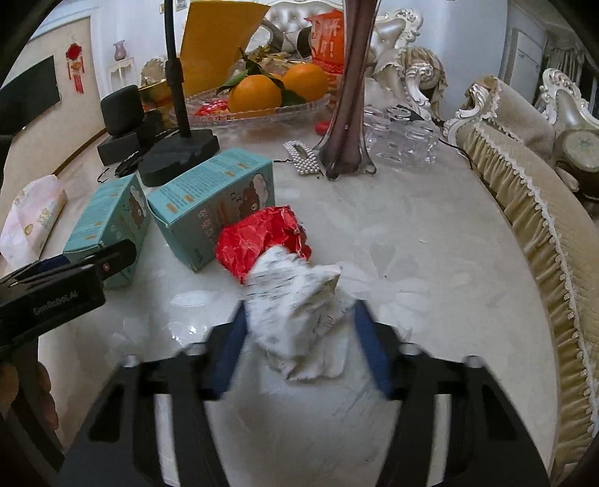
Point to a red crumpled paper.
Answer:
(x=258, y=239)
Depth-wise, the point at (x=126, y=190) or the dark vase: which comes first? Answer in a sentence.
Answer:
The point at (x=126, y=190) is nearer the lens.
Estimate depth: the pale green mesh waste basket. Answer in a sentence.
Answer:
The camera can't see the pale green mesh waste basket from here.
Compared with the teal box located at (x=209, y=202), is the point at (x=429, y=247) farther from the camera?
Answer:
Yes
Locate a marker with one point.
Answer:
I don't see the marker anywhere in the frame.
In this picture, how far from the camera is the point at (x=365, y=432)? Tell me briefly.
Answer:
About 8.8 centimetres from the camera.
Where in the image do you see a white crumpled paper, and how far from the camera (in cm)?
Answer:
(x=296, y=311), 10.1 centimetres
